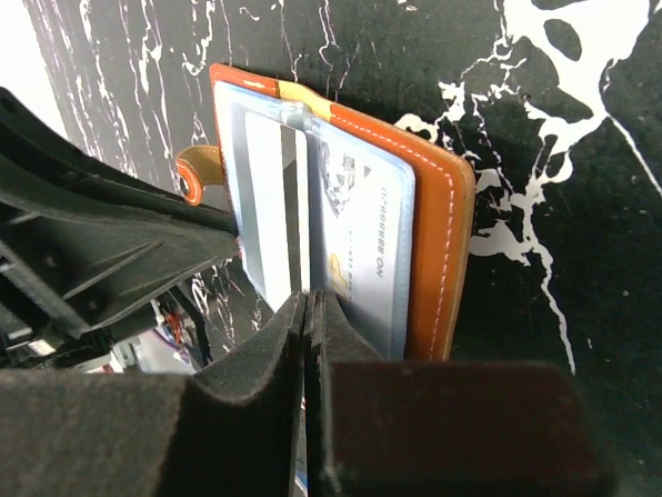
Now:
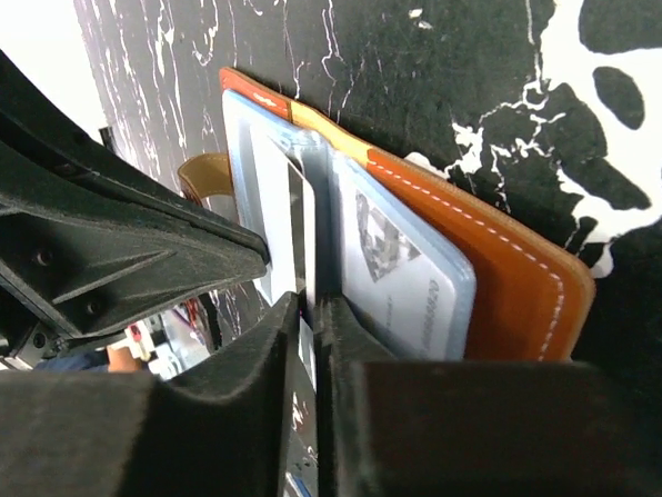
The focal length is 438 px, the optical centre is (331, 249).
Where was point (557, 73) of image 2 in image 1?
[517, 30]
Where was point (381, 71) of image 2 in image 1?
[375, 51]
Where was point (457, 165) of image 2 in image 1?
[444, 116]
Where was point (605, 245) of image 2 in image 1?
[565, 153]
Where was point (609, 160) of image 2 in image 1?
[561, 87]
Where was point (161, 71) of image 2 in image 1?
[145, 88]
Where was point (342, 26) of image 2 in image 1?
[338, 18]
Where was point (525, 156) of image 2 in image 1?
[499, 97]
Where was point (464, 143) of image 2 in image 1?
[450, 97]
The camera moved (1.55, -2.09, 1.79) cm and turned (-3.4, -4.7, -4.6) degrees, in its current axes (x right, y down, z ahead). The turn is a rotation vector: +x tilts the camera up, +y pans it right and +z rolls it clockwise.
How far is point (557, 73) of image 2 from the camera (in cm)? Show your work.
Match in image 1: (517, 30)
Lens distortion: small
Corrected for the turn = (517, 30) rotated by (3.4, 4.7, 4.6) degrees = (588, 5)
Disparity in y = 5 - 73 = -68 px
Pixels from centre = 5 - 249 = -244 px
Depth = (focal length × move down - pixels from centre × move ahead) / disparity = (438 × (-2.09) - (-244) × 1.79) / (-68) = (-915.42 - (-436.76)) / (-68) = -478.66 / (-68) = 7.0 cm
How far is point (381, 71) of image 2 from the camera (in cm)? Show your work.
Match in image 1: (375, 51)
Lens distortion: small
Corrected for the turn = (375, 51) rotated by (3.4, 4.7, 4.6) degrees = (431, 22)
Disparity in x = 431 - 381 = 50 px
Pixels from centre = 431 - 331 = 100 px
Depth = (focal length × move right - pixels from centre × move ahead) / disparity = (438 × 1.55 - 100 × 1.79) / 50 = (678.9 - 179) / 50 = 499.9 / 50 = 10.0 cm
